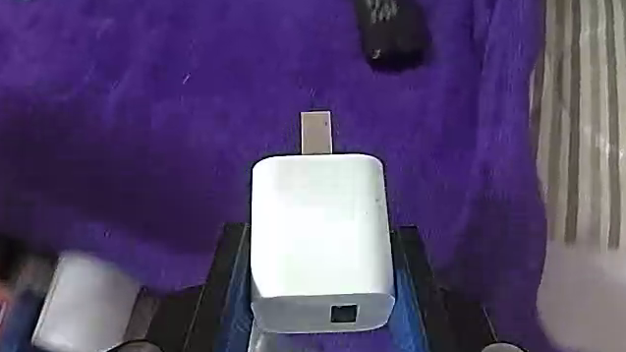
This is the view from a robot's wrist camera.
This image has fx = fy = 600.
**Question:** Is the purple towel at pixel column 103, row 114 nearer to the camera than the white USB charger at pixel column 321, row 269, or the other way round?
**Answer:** The white USB charger.

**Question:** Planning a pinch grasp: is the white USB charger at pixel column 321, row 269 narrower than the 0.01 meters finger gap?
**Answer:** No.

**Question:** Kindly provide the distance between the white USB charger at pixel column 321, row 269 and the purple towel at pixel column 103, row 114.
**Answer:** 16.7 centimeters.

